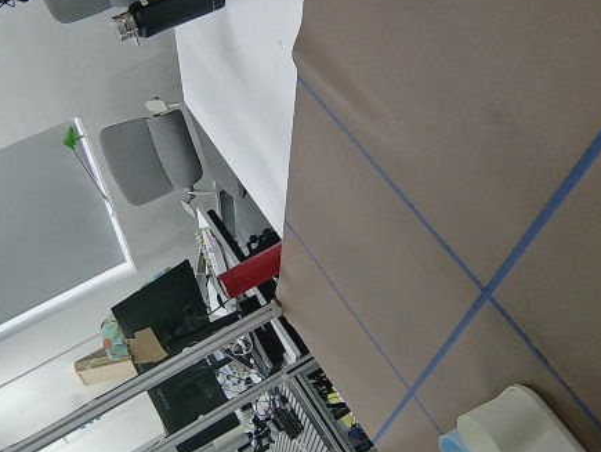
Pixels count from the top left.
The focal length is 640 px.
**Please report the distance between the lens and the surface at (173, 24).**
126.9 centimeters

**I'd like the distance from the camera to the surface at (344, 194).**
96.6 centimeters

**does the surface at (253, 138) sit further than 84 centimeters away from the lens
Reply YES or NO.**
YES

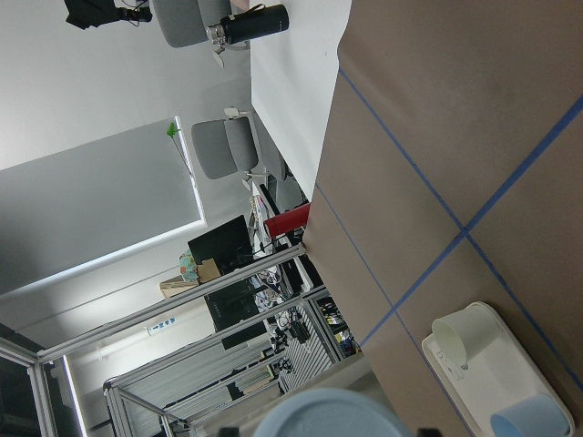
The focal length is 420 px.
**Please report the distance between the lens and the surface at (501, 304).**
64.5 centimeters

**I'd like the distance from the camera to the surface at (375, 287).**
106.6 centimeters

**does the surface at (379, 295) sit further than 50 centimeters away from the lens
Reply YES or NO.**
YES

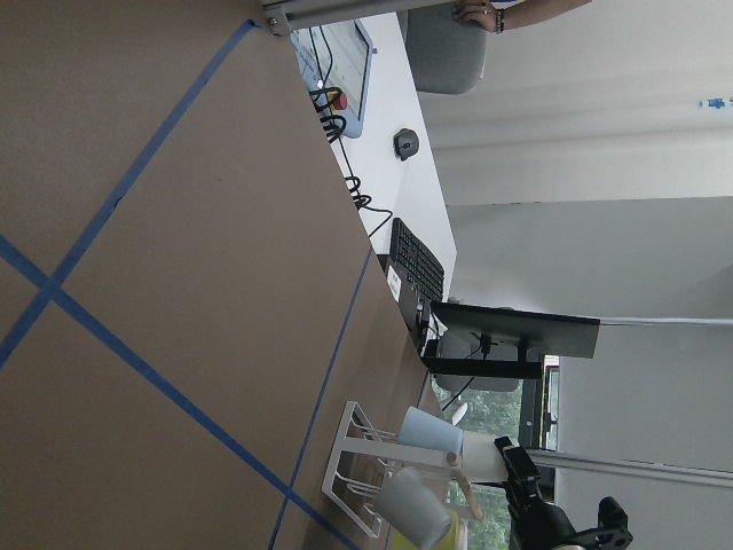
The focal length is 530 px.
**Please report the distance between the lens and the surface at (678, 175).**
220.4 centimeters

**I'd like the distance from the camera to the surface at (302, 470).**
66.3 centimeters

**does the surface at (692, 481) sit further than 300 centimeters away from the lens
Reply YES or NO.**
NO

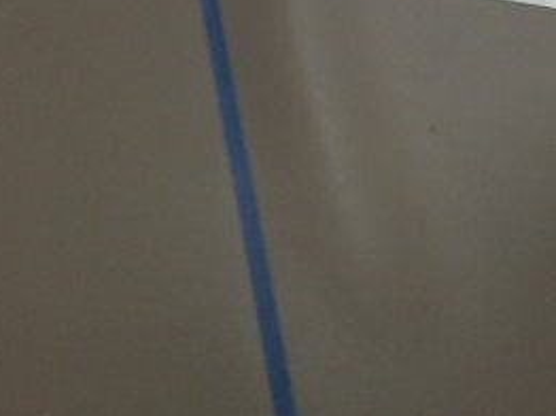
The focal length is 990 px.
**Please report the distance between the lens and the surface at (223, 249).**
44.6 centimeters

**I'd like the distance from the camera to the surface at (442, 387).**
44.7 centimeters

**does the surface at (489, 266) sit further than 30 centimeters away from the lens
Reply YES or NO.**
YES

